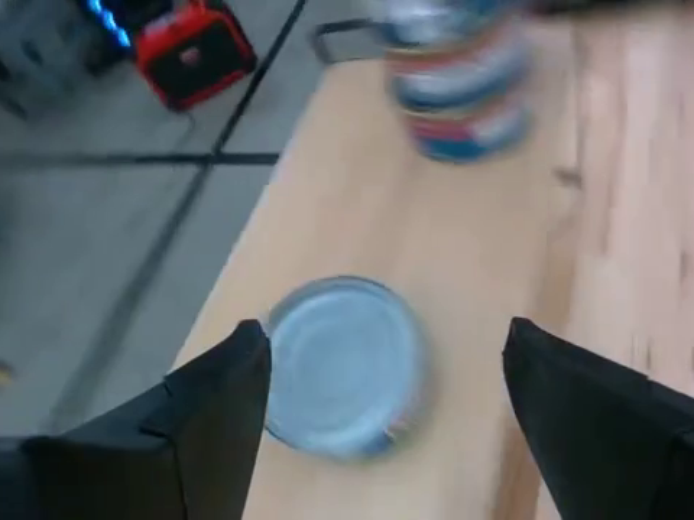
1. Between pixel x=250, y=26 and pixel x=259, y=299, which is further from where the shot was taken?
Pixel x=250, y=26
2. does pixel x=184, y=111 exceed 3 m in distance from the camera
No
3. Give me the depth of pixel x=132, y=210. Give it in meters. A rough figure will do.
~2.2 m
4. What depth would a depth sensor at the camera report for pixel x=3, y=163 in meters? A rough figure will do.
~2.9 m
5. At what distance from the camera does pixel x=10, y=220 appear in meters? A rough figure will do.
~2.5 m
